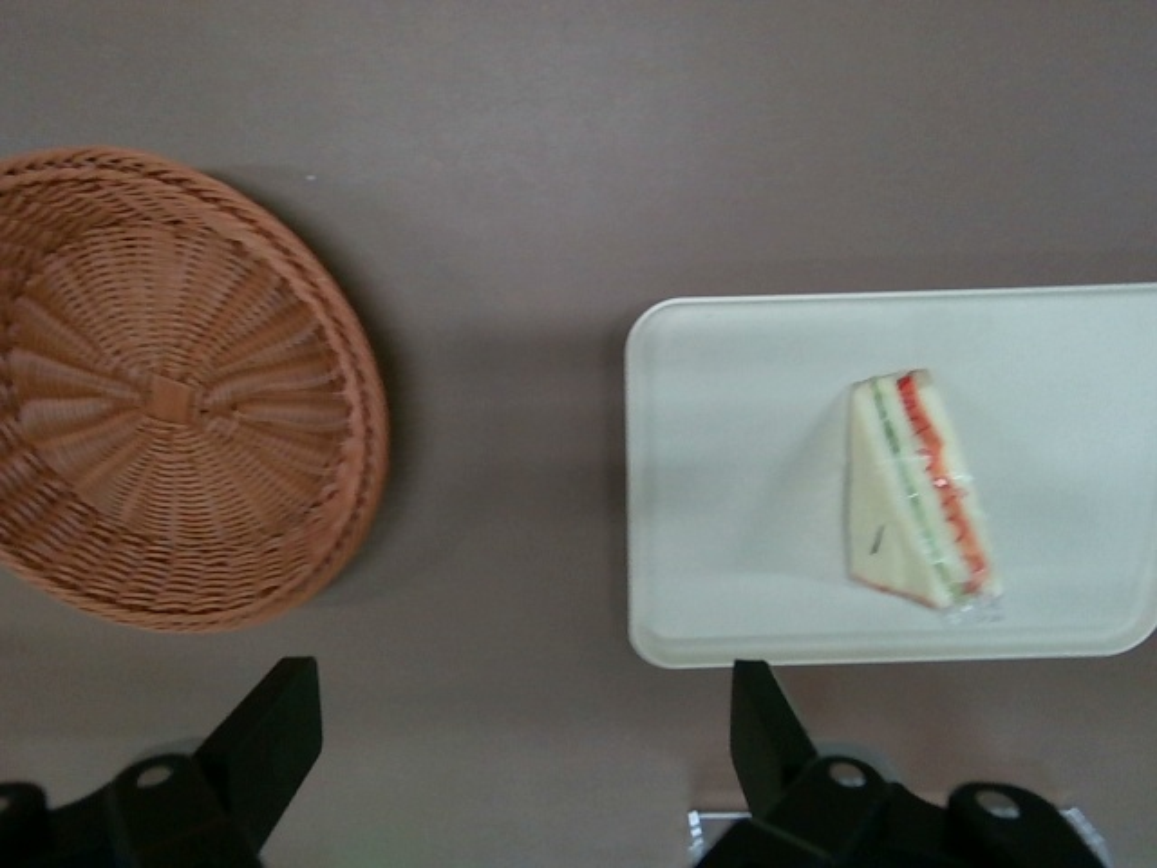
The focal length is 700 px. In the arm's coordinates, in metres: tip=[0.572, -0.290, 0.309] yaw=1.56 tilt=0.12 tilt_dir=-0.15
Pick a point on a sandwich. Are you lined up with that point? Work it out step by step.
Sandwich: at (919, 487)
Spot straight below the gripper: (569, 390)
Gap right in the picture ≈ 0.207 m
Gap up in the picture ≈ -0.048 m
Picture right, in the arm's axes = (cos(yaw), sin(yaw)) = (cos(1.56), sin(1.56)) = (0.011, 1.000)
Picture up, in the arm's axes = (-sin(yaw), cos(yaw)) = (-1.000, 0.011)
Move = gap right · picture right + gap up · picture up = 0.207 · (0.011, 1.000) + (-0.048) · (-1.000, 0.011) = (0.050, 0.206) m
New position = tip + move = (0.572, -0.290) + (0.050, 0.206) = (0.622, -0.084) m
Distance to move = √(0.050² + 0.206²) = 0.212 m
Lined up (within 0.02 m)? 0.212 ≥ 0.02, so no
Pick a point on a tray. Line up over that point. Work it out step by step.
Tray: at (724, 541)
Spot straight below the gripper: (569, 390)
Gap right in the picture ≈ 0.105 m
Gap up in the picture ≈ -0.109 m
Picture right, in the arm's axes = (cos(yaw), sin(yaw)) = (cos(1.56), sin(1.56)) = (0.011, 1.000)
Picture up, in the arm's axes = (-sin(yaw), cos(yaw)) = (-1.000, 0.011)
Move = gap right · picture right + gap up · picture up = 0.105 · (0.011, 1.000) + (-0.109) · (-1.000, 0.011) = (0.110, 0.104) m
New position = tip + move = (0.572, -0.290) + (0.110, 0.104) = (0.682, -0.186) m
Distance to move = √(0.110² + 0.104²) = 0.151 m
Lined up before the move (within 0.02 m)? 0.151 ≥ 0.02, so no
